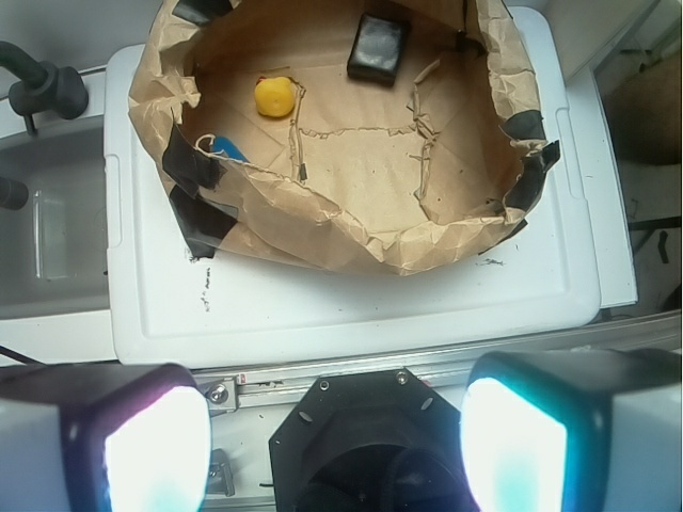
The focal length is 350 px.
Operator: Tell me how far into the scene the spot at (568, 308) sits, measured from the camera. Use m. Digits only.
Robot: 0.283
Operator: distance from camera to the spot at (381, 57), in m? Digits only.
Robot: 0.278
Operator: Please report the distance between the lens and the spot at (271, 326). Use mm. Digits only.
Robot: 289
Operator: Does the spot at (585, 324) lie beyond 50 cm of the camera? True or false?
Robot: False.
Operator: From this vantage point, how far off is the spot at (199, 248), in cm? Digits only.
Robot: 29.6
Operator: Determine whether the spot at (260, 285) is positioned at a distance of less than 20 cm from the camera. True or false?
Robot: False.
